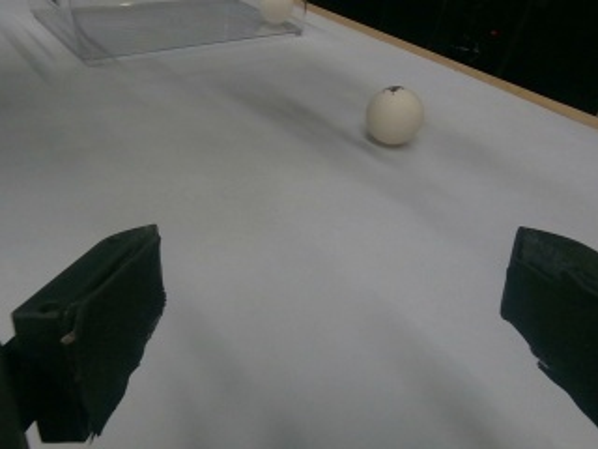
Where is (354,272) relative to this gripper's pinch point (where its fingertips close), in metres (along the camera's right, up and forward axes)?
(0.020, -0.017, 0.084)

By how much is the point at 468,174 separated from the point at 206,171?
0.573 ft

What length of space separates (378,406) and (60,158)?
0.720ft

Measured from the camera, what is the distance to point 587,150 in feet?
1.09

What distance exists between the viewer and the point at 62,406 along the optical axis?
6.1 cm

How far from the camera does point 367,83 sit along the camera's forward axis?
1.262 feet

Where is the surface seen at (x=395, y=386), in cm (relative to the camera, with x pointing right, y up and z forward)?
(3.6, -6.1, 15.4)

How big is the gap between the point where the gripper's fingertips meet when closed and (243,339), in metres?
0.07

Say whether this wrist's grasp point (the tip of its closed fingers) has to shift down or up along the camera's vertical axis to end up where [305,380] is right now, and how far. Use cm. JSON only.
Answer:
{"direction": "down", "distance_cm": 5.2}

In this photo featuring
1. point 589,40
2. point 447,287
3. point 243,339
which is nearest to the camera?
point 243,339

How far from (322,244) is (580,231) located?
16.2 cm

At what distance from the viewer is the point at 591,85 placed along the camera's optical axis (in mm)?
1426

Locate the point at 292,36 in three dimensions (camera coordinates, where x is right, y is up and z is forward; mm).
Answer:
(-8, 216, 466)

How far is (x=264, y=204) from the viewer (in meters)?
0.23

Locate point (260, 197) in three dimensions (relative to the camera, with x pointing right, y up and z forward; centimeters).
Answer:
(-2.2, 1.5, 23.2)

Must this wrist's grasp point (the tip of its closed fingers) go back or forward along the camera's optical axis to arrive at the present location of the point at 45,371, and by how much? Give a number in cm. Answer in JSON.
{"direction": "back", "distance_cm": 5.3}

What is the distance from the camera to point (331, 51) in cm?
44.0

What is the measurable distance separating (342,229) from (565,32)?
165.5 cm

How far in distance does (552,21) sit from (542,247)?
1762mm

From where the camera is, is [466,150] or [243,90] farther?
[243,90]

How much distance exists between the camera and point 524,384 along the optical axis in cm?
16.2

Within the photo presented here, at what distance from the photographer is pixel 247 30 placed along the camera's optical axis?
0.45 m

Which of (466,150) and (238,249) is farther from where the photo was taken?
(466,150)

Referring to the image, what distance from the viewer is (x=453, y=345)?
0.563ft

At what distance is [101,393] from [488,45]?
1.89m

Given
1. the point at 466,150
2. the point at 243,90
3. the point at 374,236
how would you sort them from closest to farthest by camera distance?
the point at 374,236 < the point at 466,150 < the point at 243,90

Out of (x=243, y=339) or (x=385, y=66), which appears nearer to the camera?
(x=243, y=339)
